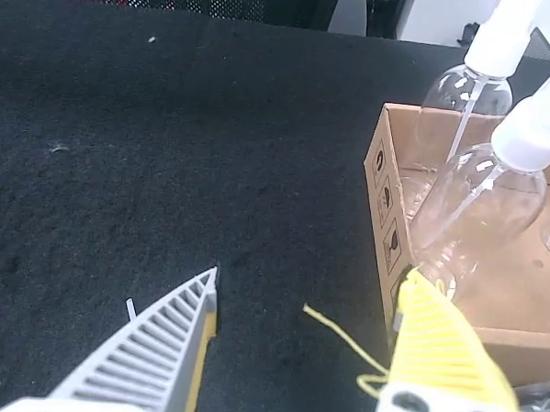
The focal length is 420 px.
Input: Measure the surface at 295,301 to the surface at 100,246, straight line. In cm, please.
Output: About 11.4 cm.
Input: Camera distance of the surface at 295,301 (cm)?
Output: Depth: 22.7 cm.
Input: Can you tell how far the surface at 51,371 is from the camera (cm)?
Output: Depth: 19.3 cm.
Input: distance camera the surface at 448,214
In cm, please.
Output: Estimated at 19.6 cm.
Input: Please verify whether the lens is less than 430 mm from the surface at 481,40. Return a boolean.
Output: True
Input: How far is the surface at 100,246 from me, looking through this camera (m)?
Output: About 0.235 m from the camera.
